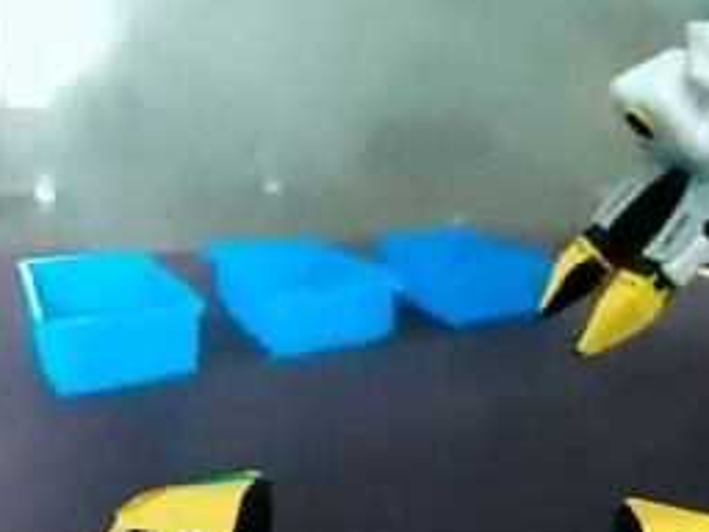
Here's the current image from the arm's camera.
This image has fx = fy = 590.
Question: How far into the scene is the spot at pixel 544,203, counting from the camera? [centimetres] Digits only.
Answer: 106

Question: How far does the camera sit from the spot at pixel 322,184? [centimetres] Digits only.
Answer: 83

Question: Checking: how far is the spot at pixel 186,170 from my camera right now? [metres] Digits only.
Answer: 0.72

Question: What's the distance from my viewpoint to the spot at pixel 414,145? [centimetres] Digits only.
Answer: 88

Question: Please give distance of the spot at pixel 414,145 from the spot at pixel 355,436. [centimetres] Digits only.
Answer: 62

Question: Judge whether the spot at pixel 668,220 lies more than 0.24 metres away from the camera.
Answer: Yep.

